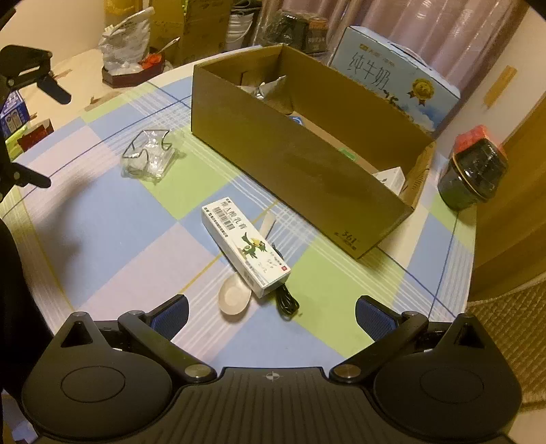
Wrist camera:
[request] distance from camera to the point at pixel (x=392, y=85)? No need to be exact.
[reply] 419 mm
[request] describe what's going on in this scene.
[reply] a table with a pastel checked covering holds a big open cardboard box, a long white box with a green design, and a few small items. two black gripper fingers reach in from the bottom of the view, and part of another black gripper shows at the upper left. more boxes and containers are around the far edges.
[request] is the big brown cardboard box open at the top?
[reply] yes, it's open
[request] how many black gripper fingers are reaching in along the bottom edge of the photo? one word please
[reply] two
